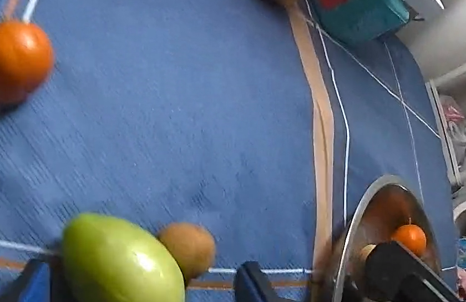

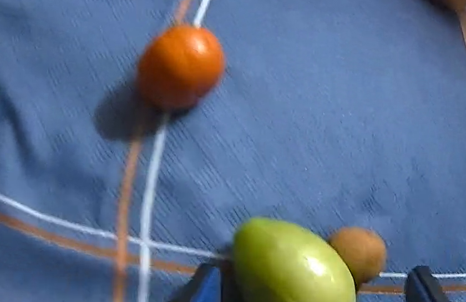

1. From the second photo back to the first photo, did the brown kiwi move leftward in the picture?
yes
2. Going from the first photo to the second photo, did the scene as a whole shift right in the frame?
yes
